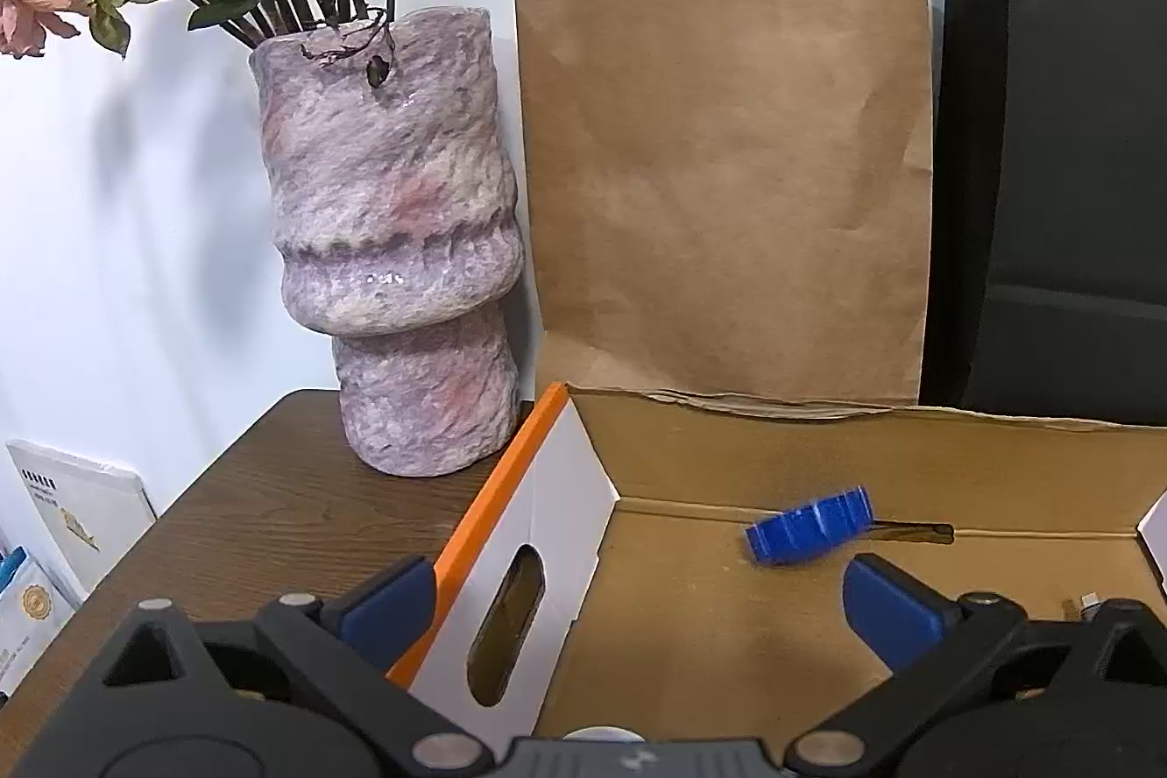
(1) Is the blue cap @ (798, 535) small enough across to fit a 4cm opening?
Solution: Yep.
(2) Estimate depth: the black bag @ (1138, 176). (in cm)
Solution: Approximately 20.5cm.
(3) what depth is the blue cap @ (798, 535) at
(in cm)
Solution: Approximately 26.9cm.
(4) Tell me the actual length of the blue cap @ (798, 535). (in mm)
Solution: Approximately 56mm.
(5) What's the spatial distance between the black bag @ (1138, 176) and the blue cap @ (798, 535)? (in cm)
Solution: Approximately 21.8cm.
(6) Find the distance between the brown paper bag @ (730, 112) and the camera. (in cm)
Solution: Approximately 27.5cm.
